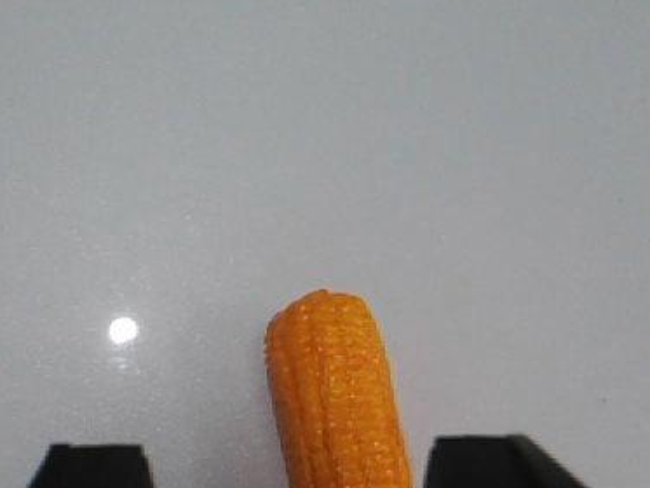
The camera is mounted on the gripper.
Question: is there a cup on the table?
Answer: no, no cup in view

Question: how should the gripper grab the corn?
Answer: close gently across its sides

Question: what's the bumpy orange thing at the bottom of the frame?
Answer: It looks like an ear of corn, possibly a toy one.

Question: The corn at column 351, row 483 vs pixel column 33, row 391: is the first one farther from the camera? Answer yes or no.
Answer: No.

